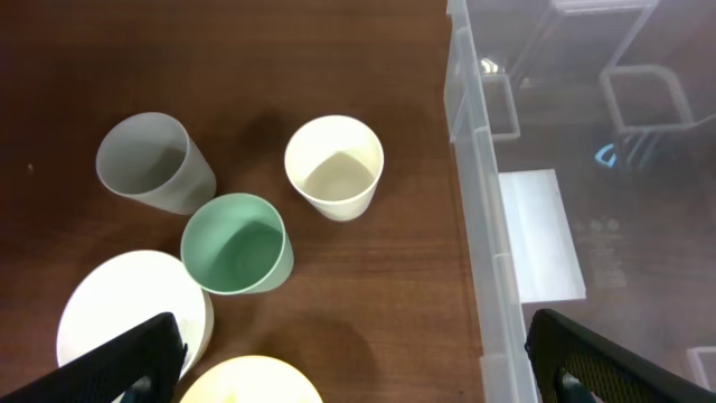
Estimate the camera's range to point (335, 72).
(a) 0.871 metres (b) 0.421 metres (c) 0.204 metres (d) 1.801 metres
b

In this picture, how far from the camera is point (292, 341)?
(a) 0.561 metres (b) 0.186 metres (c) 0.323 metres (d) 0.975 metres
c

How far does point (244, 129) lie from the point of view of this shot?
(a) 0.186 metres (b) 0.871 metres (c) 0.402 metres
c

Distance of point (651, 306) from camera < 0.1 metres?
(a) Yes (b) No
b

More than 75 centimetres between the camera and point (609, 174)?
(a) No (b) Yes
a

